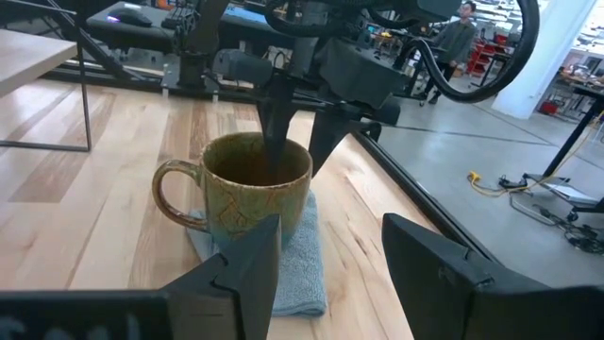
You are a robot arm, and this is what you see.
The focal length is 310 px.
Camera's-eye view: which sideways move, right or left, would risk hitting the mug seen at <250, 193>?
A) left
B) right
A
In the camera image, which side of the mug seen at <250, 193>, right or left, is the one nearer the gripper?
A) right
B) left
A
